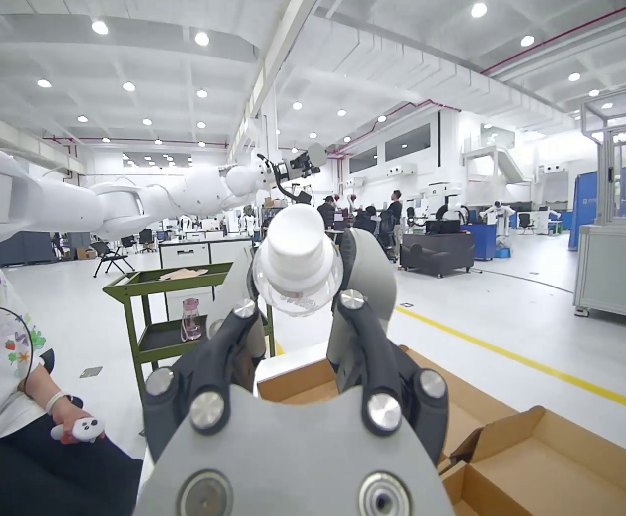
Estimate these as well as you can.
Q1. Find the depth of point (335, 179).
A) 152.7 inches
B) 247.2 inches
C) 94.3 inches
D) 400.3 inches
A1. B

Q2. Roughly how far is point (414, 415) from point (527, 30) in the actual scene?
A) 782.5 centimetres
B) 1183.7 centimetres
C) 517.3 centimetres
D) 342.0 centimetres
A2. C

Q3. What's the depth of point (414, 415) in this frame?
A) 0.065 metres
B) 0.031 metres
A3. A

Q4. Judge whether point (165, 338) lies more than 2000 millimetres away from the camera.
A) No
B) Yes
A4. A

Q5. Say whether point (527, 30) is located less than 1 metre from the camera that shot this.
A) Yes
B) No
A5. B

